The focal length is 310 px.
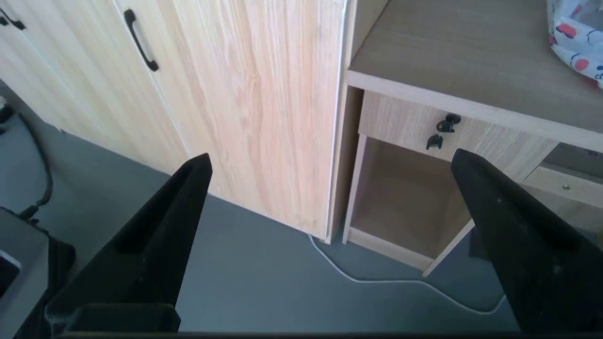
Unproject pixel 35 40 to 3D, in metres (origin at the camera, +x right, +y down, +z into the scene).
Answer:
(-0.663, -0.331, 0.783)

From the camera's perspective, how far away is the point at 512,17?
0.572m

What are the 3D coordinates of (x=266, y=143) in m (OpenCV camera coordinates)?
(-0.081, -0.069, 0.702)

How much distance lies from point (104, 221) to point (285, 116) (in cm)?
83.7

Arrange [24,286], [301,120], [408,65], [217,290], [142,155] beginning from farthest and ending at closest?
[142,155]
[217,290]
[24,286]
[301,120]
[408,65]

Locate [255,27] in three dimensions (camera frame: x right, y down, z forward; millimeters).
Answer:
(-72, -226, 485)

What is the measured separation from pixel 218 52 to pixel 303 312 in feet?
2.414

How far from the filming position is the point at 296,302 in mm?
940

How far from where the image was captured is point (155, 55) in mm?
625

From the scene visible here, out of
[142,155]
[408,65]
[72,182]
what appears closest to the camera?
[408,65]

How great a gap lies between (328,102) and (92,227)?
959 millimetres

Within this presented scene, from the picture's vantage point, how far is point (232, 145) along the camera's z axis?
0.761 m

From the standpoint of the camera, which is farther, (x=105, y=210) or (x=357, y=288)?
(x=105, y=210)

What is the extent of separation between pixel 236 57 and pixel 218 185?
1.652 ft

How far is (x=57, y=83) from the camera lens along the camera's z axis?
0.906 metres

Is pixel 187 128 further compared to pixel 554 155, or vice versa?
pixel 187 128

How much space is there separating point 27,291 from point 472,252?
124.1 cm

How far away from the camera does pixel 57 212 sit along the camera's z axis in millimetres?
1090

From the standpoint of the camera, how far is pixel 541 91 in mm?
455

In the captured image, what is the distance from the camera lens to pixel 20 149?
1245mm

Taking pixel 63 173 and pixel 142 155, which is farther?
pixel 63 173

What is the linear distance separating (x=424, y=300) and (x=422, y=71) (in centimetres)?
73.9

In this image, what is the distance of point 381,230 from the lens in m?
0.936
